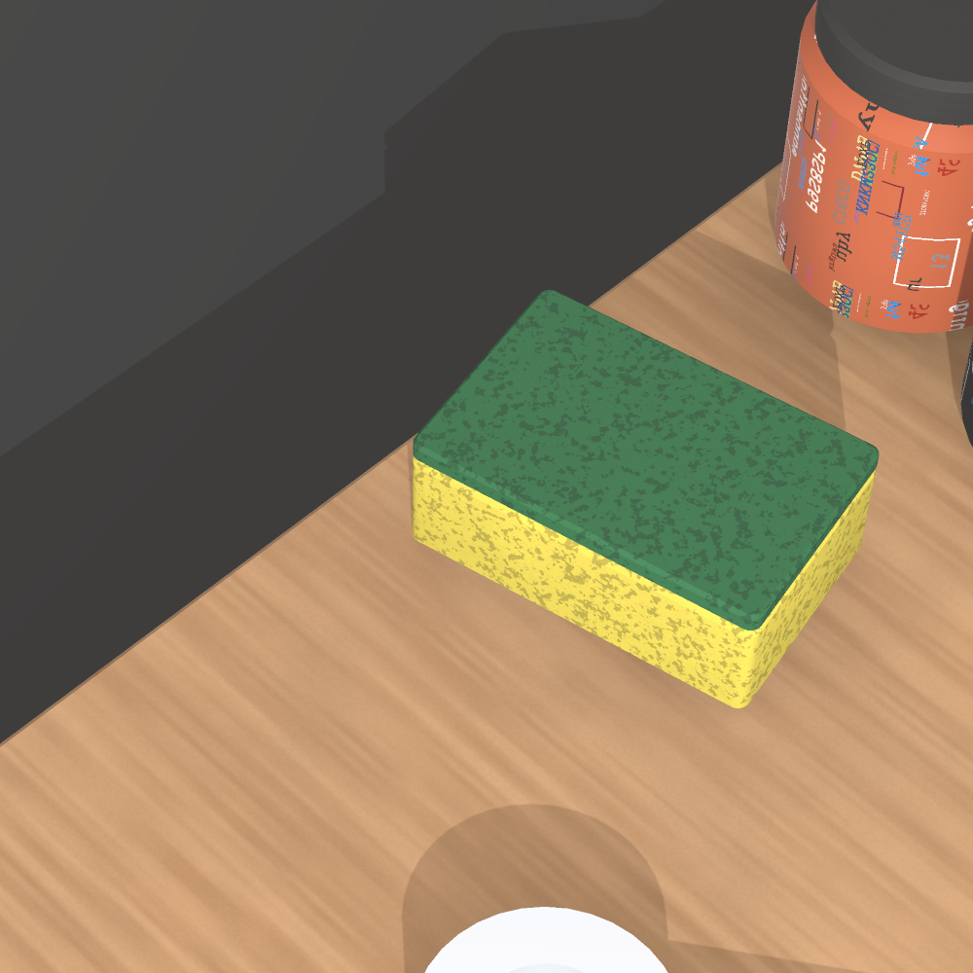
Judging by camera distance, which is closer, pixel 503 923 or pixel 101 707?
pixel 503 923

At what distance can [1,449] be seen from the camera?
0.858 meters

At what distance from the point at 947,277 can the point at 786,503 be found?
3.98 inches

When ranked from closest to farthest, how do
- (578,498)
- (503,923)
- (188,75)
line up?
(503,923)
(578,498)
(188,75)

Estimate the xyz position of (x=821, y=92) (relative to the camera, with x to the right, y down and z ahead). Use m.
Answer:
(0.087, -0.102, 0.746)

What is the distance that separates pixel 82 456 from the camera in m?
0.892

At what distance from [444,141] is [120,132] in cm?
15.8

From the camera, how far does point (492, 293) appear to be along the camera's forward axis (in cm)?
102.4

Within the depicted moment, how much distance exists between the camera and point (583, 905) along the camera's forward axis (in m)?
0.680

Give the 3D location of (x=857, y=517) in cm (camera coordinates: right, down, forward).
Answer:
(9.3, 0.8, 72.7)

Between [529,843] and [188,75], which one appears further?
[188,75]

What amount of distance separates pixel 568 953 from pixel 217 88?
0.301 metres

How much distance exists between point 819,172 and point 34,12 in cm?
21.0

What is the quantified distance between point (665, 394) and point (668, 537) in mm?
46

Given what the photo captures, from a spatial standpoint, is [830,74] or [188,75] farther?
[188,75]

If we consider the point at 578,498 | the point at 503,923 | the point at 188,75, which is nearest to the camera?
the point at 503,923

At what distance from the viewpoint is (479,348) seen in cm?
104.1

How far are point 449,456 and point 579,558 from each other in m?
0.041

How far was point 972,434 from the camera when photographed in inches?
29.93

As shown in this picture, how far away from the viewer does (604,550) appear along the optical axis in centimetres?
69.8

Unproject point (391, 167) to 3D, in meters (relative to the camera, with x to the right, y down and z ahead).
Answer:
(-0.030, -0.102, 0.927)

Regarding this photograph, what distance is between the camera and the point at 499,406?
0.723m

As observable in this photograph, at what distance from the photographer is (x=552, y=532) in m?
0.708
